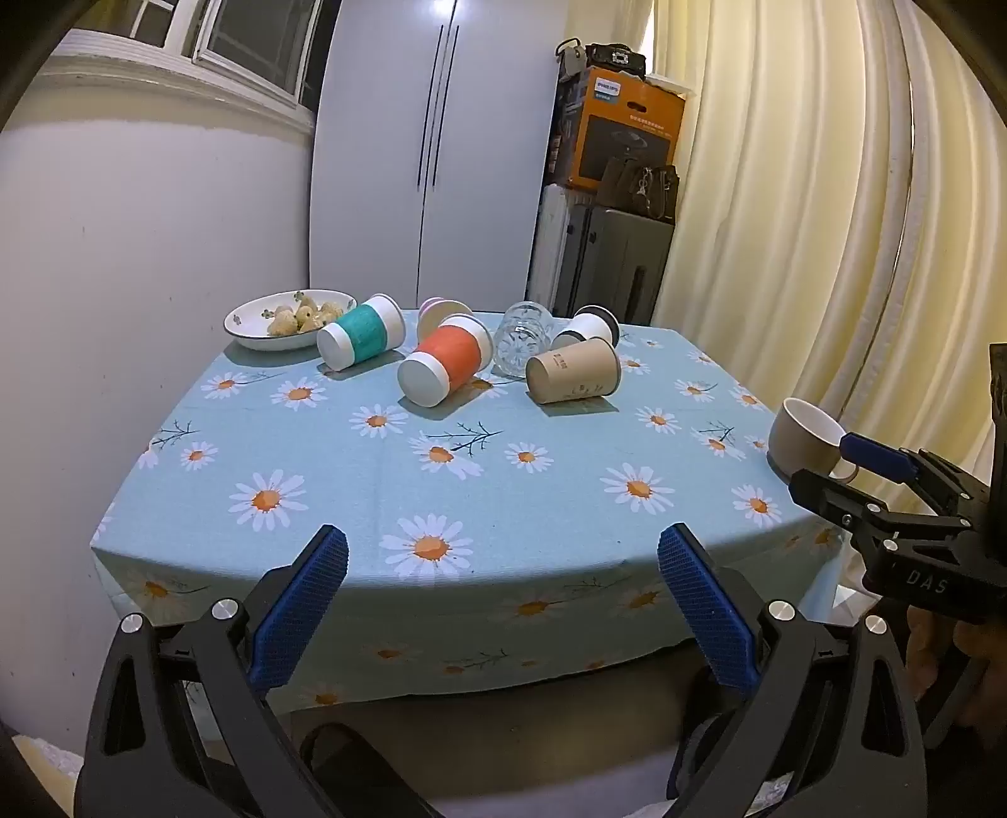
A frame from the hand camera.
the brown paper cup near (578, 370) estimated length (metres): 0.104
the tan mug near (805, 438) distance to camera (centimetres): 32.0
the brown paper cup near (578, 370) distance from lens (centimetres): 39.6
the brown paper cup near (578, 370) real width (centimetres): 5.7
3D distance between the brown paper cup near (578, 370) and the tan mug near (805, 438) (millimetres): 262
